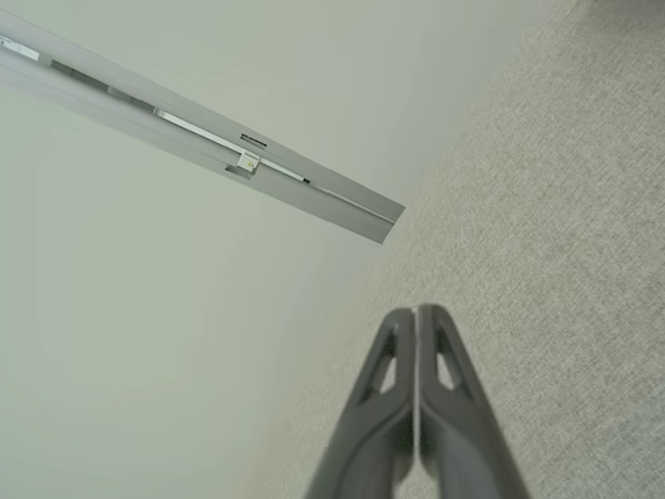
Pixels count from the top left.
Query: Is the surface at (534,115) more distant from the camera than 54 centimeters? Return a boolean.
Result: False
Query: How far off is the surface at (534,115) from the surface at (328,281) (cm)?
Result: 60
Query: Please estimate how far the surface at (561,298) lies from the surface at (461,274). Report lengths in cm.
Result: 9
